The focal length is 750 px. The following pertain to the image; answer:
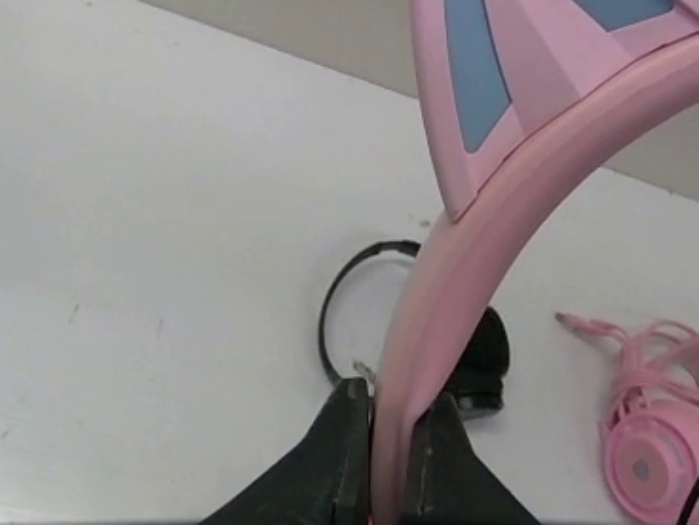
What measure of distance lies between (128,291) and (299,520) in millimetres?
568

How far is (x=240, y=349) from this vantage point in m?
0.62

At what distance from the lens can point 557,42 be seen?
0.360 ft

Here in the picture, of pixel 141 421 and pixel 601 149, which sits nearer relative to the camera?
pixel 601 149

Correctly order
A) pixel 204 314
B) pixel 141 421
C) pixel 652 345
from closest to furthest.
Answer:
pixel 141 421 → pixel 204 314 → pixel 652 345

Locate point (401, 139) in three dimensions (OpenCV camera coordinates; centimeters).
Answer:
(5.4, -12.3, 76.6)

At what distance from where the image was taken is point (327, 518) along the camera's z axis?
0.08 meters

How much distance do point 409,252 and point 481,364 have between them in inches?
5.03

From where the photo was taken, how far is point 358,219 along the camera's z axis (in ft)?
2.33

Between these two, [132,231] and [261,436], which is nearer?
[261,436]

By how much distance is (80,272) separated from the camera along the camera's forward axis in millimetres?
619

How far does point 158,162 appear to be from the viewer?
26.87 inches

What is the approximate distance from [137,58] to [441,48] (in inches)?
26.17

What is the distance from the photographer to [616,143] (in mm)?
111

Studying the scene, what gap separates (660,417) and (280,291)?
1.117 feet

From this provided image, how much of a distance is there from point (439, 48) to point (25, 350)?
1.778 ft

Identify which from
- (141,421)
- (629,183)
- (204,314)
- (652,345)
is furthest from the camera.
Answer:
(629,183)

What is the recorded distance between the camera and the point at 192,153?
2.281ft

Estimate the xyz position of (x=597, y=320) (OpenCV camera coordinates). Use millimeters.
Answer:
(249, 58, 729)

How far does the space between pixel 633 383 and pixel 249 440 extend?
0.33 m

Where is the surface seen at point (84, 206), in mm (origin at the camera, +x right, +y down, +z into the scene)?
(-217, -45, 646)

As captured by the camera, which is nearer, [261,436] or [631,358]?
[261,436]

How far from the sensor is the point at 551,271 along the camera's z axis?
742 millimetres
